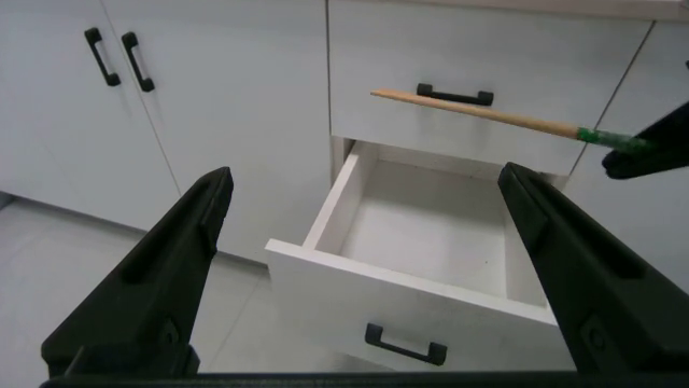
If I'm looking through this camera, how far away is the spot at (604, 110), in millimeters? 458 millimeters
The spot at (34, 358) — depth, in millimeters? 846 millimeters
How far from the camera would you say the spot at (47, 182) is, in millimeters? 970 millimeters
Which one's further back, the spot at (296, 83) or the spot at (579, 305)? The spot at (296, 83)
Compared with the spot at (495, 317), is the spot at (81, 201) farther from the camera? Yes
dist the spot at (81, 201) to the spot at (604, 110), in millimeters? 1192 millimeters
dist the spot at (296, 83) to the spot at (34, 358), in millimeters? 912 millimeters
